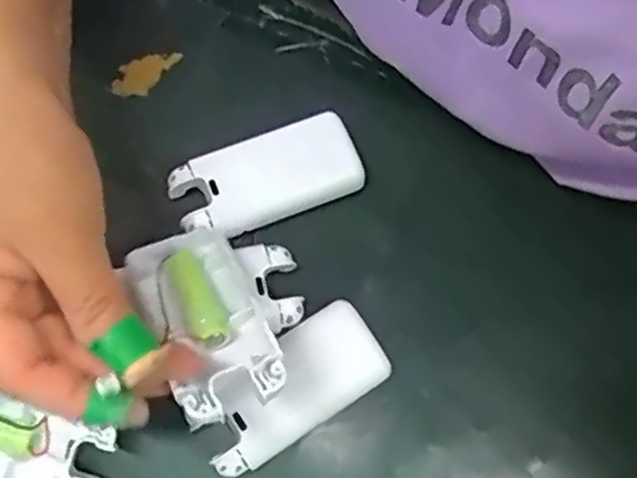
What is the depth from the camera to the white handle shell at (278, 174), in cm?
36.0
